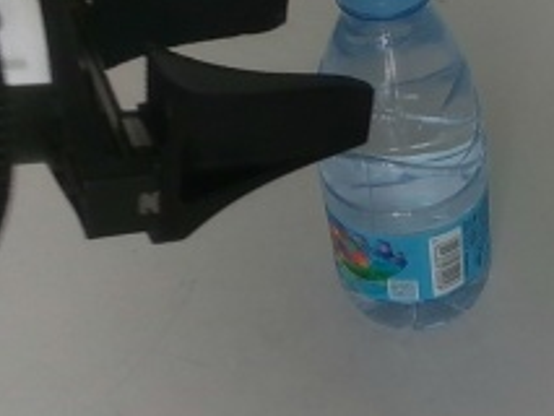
- Determine whether the spot at (321, 235) is positioned farther from the camera than the spot at (19, 35).
- Yes.
- If I'm looking through this camera, how far away is the spot at (154, 393)?
- Approximately 47.2 centimetres.
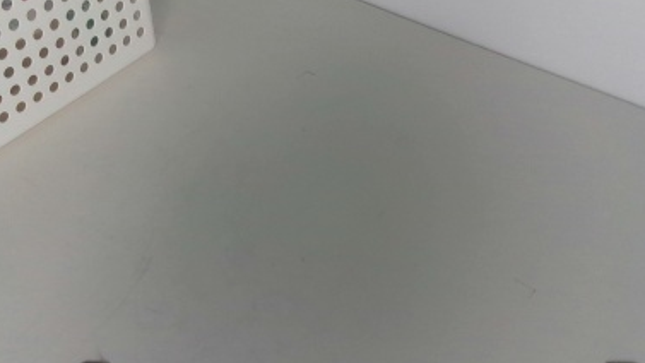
- Determine whether the spot at (147, 240) is positioned farther from the camera than the spot at (129, 95).
- No.
- If I'm looking through this camera, how far away is the spot at (26, 7)?
- Approximately 54.1 centimetres.
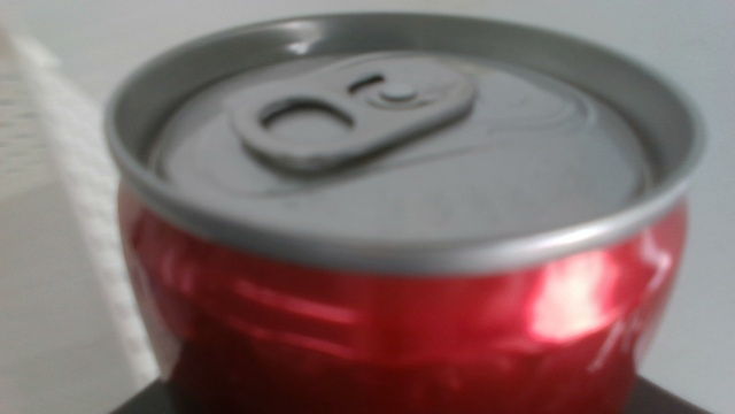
- Determine whether the spot at (334, 353) is positioned farther from the camera than the spot at (476, 243).
- No.
- If I'm looking through this camera, how far away is the spot at (117, 237)?
- Approximately 29.0 centimetres.
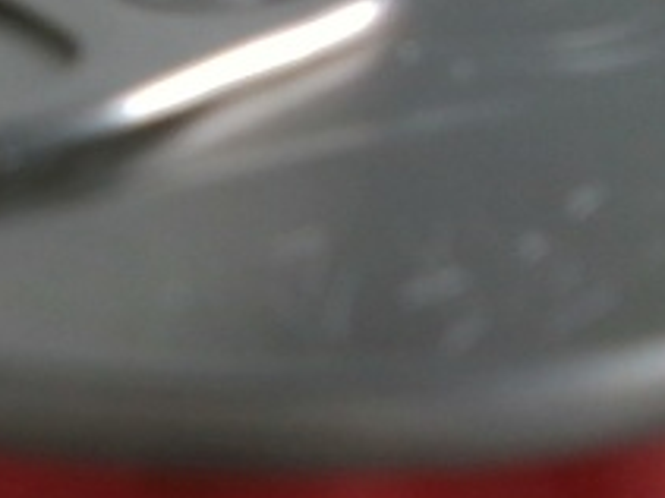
- Determine whether the spot at (48, 370) is positioned farther from the camera than the spot at (587, 436).
- No.
- If I'm looking through this camera, how far away is the spot at (436, 455)?
- Approximately 30.4 centimetres.
